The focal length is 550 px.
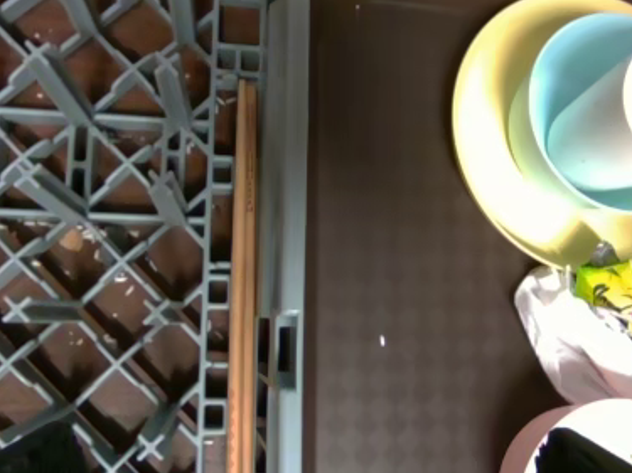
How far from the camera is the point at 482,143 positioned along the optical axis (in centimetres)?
34.2

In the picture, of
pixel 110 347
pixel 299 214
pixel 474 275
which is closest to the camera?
pixel 299 214

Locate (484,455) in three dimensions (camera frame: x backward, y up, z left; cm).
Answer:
(-32.2, -13.1, -10.1)

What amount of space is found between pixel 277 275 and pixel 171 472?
5.52 inches

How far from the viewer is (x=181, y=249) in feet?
1.01

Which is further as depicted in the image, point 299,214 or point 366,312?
point 366,312

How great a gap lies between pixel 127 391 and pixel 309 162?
0.545ft

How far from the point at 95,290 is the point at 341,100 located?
7.13 inches

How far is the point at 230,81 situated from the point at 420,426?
22.8cm

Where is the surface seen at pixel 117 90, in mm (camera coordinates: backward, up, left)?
(-303, 81, 110)

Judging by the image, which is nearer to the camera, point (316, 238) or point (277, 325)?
point (277, 325)

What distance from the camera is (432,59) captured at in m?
0.35

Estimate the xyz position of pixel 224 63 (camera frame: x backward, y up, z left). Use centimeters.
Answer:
(-32.7, 10.2, 5.4)

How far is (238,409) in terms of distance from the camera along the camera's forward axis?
0.28 meters

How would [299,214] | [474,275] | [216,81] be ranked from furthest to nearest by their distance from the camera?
[474,275]
[216,81]
[299,214]

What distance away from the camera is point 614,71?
286 mm

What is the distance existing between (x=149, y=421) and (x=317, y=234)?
0.459 feet

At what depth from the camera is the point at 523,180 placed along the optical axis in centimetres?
34.6

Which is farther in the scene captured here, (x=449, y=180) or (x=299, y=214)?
(x=449, y=180)

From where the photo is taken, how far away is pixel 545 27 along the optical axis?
35.6 cm

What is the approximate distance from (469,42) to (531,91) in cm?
6.9

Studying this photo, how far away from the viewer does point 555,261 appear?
1.105ft

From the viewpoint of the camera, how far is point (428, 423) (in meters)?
0.32
